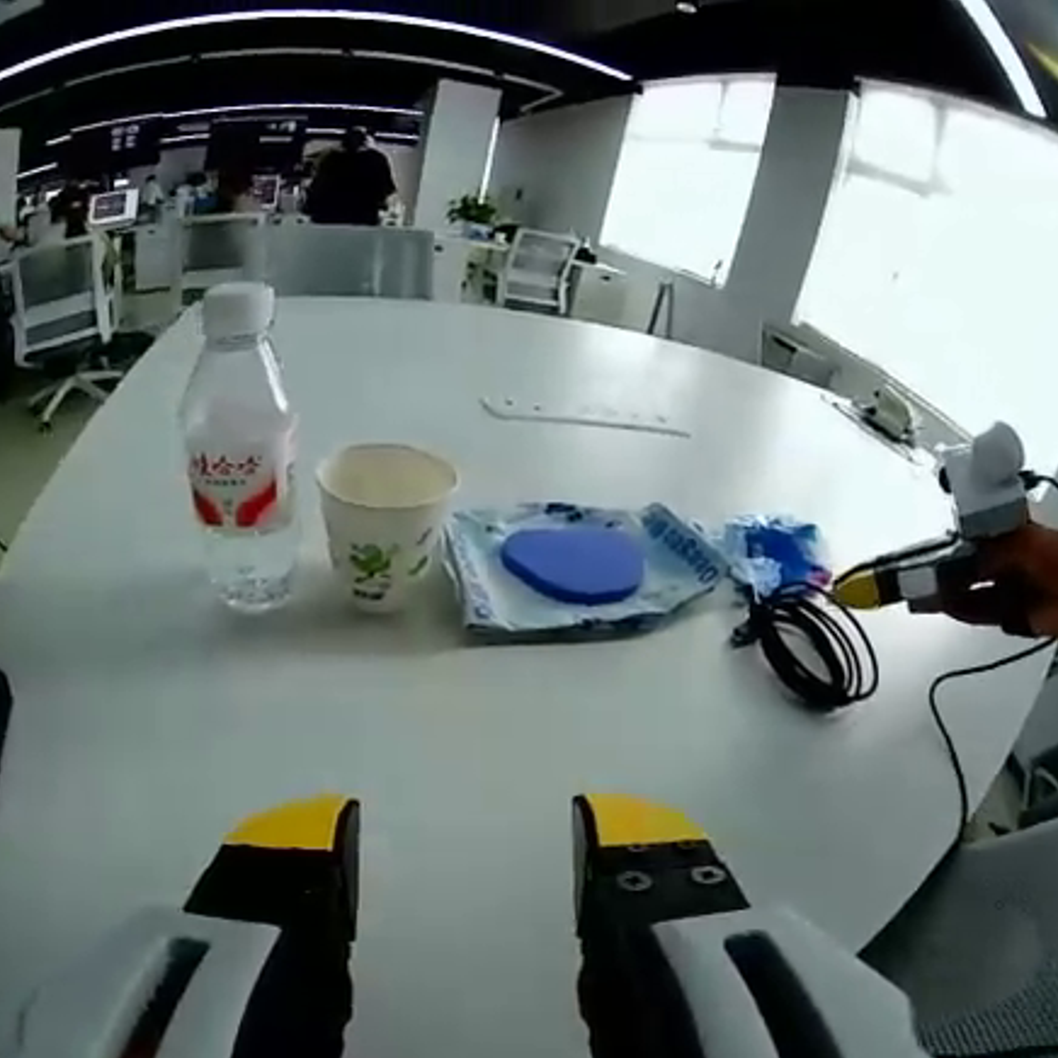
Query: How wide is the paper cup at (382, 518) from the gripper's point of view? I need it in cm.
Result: approximately 6.0 centimeters
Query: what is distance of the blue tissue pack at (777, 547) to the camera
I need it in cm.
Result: approximately 41.0 centimeters
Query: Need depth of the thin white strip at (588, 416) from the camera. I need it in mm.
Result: approximately 594 millimeters
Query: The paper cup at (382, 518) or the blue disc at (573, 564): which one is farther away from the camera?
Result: the blue disc
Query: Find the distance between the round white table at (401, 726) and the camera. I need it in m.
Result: approximately 0.240 meters
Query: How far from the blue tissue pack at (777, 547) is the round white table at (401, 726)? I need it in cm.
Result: approximately 37.3 centimeters
